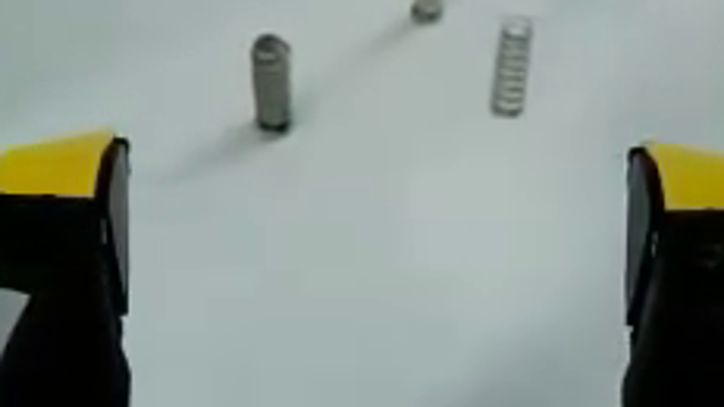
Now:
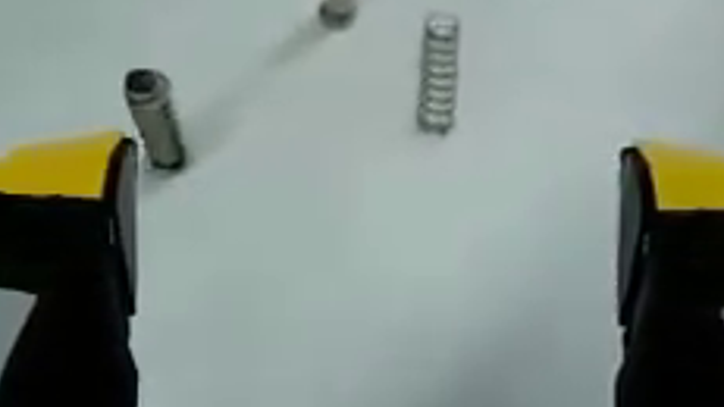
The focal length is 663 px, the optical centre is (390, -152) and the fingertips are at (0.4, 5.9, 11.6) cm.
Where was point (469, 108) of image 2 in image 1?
[538, 101]
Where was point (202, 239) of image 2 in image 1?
[296, 197]
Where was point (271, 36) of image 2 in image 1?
[368, 26]
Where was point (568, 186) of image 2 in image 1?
[606, 185]
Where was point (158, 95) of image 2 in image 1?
[279, 58]
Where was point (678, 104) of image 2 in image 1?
[719, 115]
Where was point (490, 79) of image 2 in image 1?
[558, 79]
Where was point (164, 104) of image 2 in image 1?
[283, 67]
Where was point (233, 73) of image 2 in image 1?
[334, 55]
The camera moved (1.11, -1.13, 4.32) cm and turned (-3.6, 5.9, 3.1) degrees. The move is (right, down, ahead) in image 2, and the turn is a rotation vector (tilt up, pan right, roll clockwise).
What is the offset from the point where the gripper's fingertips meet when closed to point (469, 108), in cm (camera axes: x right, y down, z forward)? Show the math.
Match in image 1: (538, 101)
Lens distortion: large, but it has little effect on this depth
Without the rotation = (538, 101) rotated by (3.6, -5.9, -3.1) degrees = (477, 44)
Disparity in y = 44 - 108 = -64 px
Pixels from centre = 44 - (-152) = 196 px
Depth = (focal length × move down - pixels from centre × move ahead) / disparity = (663 × (-1.13) - 196 × 4.32) / (-64) = (-749.19 - 846.72) / (-64) = -1595.91 / (-64) = 24.9 cm
Right of the camera ≈ 3.1 cm
Down from the camera ≈ 10.4 cm
Offset = (right, down, depth) - fingertips = (3.1, 10.4, 24.9) - (0.4, 5.9, 11.6) = (2.7, 4.5, 13.3) cm
If I closed now, would that point be between the fingertips? no
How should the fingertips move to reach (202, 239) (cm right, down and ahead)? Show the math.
Match in image 1: (296, 197)
Lens distortion: too large to triangulate
Estimated depth ≈ 19.9 cm
Right of the camera ≈ -6.7 cm
Down from the camera ≈ 13.9 cm
Offset = (right, down, depth) - fingertips = (-6.7, 13.9, 19.9) - (0.4, 5.9, 11.6) = (-7.1, 8.0, 8.3) cm
If I closed now, would that point be between the fingertips? no
